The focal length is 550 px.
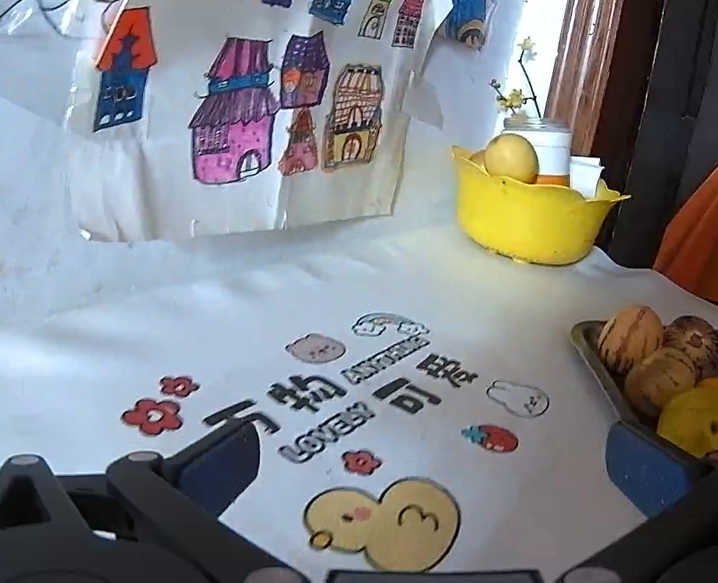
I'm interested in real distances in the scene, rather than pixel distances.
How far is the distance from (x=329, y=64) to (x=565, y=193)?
262 mm

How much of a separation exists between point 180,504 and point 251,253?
384mm

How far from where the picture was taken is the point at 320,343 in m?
0.358

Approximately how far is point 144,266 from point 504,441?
10.73 inches

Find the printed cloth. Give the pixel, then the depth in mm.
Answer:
[353, 393], 308 mm

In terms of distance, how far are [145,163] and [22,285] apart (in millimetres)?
116

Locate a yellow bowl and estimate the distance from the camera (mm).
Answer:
(530, 217), 545 mm

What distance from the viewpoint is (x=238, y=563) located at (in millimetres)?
64

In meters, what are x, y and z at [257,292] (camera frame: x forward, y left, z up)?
(0.413, 0.078, -0.001)

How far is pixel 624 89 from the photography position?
75.1 centimetres

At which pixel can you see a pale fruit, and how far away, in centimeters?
[512, 156], 52.0 centimeters

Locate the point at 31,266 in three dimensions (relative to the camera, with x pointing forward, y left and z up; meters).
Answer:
(0.306, 0.214, 0.016)

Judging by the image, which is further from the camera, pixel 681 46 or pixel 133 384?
pixel 681 46

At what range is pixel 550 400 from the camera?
32.8 centimetres

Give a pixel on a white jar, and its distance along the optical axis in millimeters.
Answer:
(548, 140), 549 millimeters

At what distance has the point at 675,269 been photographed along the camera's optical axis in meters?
0.875

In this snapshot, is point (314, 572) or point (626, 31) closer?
point (314, 572)

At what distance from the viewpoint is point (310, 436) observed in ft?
0.867

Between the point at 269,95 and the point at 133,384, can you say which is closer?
the point at 133,384

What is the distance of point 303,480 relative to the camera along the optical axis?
0.234m

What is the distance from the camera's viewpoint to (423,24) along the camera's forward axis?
1.689ft
